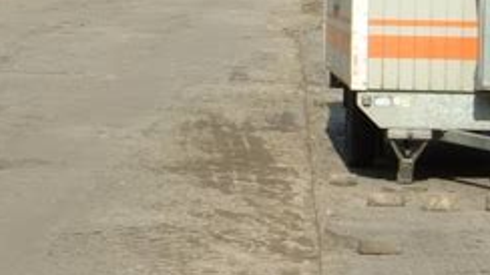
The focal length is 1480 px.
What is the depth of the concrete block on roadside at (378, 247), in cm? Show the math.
Endpoints: (356, 248), (399, 248)
Real size ≈ 24.5 cm
Size in the image = 399 - 356 = 43 px
Depth = focal length * real size / size in the image = 1480 * 24.5 / 43 = 843.3 cm
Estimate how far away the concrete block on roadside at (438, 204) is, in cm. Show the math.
Endpoints: (424, 204), (454, 204)
Real size ≈ 20.2 cm
Size in the image = 454 - 424 = 30 px
Depth = focal length * real size / size in the image = 1480 * 20.2 / 30 = 996.5 cm
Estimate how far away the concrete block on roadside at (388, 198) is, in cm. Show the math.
Endpoints: (366, 199), (405, 199)
Real size ≈ 26.3 cm
Size in the image = 405 - 366 = 39 px
Depth = focal length * real size / size in the image = 1480 * 26.3 / 39 = 998.1 cm
